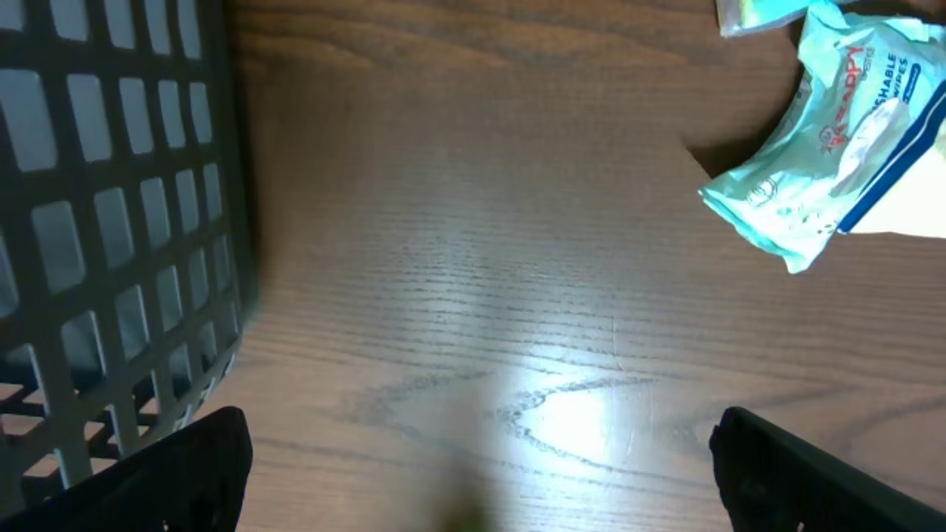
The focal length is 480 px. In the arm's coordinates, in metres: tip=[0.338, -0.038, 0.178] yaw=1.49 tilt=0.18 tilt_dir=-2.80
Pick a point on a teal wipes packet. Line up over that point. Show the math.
Teal wipes packet: pixel (872, 58)
Where the gripper would land: (499, 230)
Offset right in the image ~ 0.155 m
Offset up in the image ~ 0.087 m
Image right, in the arm's axes = (cos(yaw), sin(yaw)) = (cos(1.49), sin(1.49)) = (0.081, 0.997)
Image up, in the arm's axes = (-sin(yaw), cos(yaw)) = (-0.997, 0.081)
Move = offset right * image right + offset up * image up = 0.155 * (0.081, 0.997) + 0.087 * (-0.997, 0.081) = (-0.074, 0.162) m
Goal = tip + move = (0.338, -0.038) + (-0.074, 0.162) = (0.264, 0.124) m
Distance to move = sqrt((-0.074)**2 + 0.162**2) = 0.178 m
Lined up already (within 0.02 m)? 0.178 >= 0.02, so no
